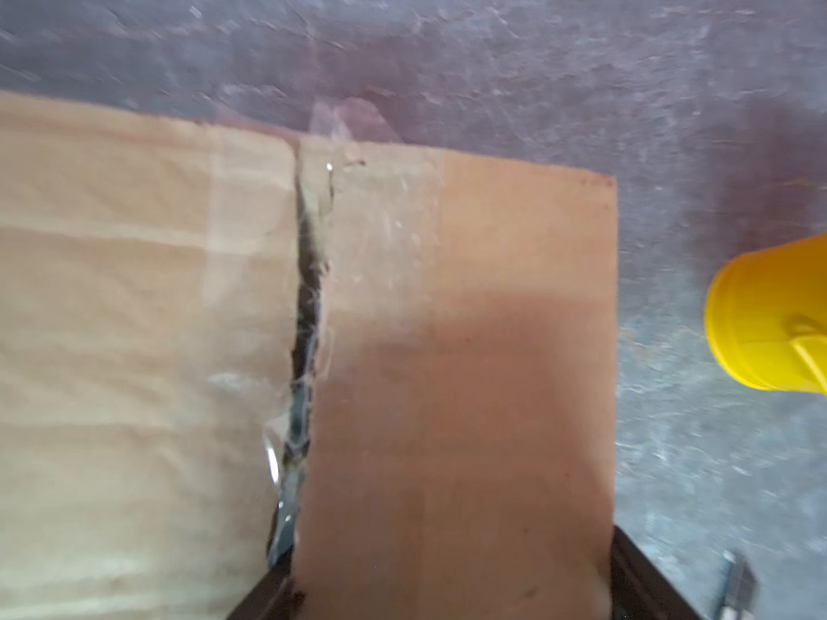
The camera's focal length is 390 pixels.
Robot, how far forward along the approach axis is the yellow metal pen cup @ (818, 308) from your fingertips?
11.7 centimetres
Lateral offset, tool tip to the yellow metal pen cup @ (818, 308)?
18.7 centimetres to the right
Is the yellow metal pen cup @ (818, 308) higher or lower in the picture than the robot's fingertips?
higher
